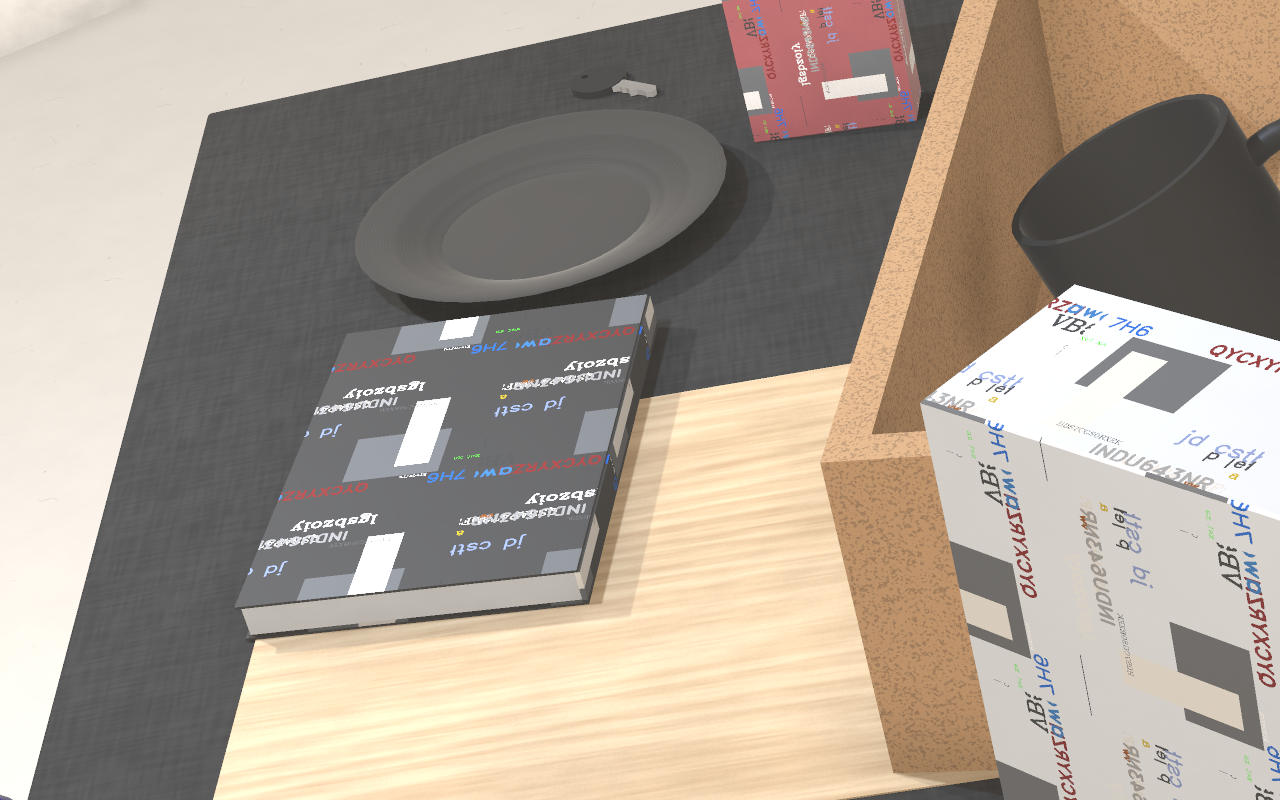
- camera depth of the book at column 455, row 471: 1.13 meters
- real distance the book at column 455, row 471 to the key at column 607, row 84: 0.35 meters
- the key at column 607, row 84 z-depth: 1.42 meters
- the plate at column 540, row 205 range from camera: 1.33 meters
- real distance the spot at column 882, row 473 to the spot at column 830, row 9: 0.46 meters
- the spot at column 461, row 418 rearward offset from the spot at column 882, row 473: 0.28 meters
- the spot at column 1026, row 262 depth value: 1.15 meters
